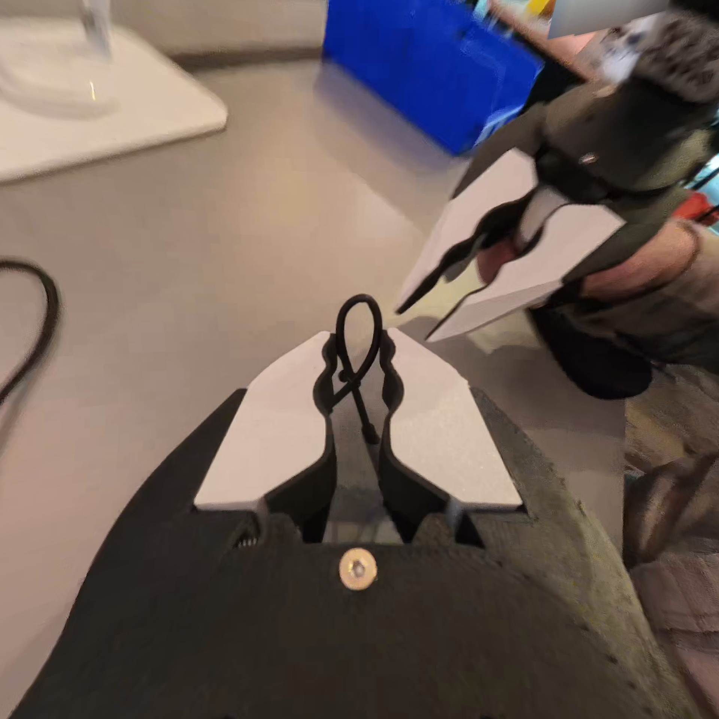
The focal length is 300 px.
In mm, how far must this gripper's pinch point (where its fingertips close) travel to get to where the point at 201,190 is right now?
218

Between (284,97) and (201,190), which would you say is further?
(284,97)

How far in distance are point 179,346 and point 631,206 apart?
9.91 inches

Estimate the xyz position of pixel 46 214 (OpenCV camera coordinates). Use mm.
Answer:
(-206, -95, 199)

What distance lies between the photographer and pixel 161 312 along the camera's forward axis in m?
0.194

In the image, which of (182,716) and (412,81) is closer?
(182,716)

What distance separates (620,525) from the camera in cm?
23.1

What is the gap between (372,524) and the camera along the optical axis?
176mm

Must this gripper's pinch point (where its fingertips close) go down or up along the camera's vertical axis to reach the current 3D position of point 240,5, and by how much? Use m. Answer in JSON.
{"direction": "up", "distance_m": 0.520}

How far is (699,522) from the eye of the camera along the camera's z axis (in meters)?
0.193

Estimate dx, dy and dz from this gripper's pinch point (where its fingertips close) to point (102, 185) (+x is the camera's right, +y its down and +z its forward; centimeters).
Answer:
(-19.1, -11.8, 8.1)

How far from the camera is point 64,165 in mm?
221

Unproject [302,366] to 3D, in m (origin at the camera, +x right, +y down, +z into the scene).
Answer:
(-0.019, 0.002, 0.102)

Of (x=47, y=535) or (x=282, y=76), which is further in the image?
(x=282, y=76)

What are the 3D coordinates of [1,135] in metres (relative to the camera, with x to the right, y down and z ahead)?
(-0.248, -0.155, 0.209)

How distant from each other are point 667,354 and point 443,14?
63.4 centimetres

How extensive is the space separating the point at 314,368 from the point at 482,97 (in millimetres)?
477

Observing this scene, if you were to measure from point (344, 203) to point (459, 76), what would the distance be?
0.260m

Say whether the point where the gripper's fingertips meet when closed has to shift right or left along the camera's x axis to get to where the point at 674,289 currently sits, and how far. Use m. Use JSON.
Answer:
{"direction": "right", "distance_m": 0.228}

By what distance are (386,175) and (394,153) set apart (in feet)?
0.200

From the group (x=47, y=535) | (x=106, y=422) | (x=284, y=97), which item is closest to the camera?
(x=47, y=535)

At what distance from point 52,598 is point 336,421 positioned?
14.5cm

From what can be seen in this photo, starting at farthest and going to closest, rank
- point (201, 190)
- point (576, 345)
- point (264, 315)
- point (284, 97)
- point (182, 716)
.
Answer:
point (284, 97)
point (576, 345)
point (201, 190)
point (264, 315)
point (182, 716)

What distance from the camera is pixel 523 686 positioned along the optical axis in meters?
0.038

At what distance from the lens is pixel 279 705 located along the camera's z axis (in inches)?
1.45

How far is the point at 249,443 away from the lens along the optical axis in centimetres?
7.5

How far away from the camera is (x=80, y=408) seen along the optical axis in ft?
0.511
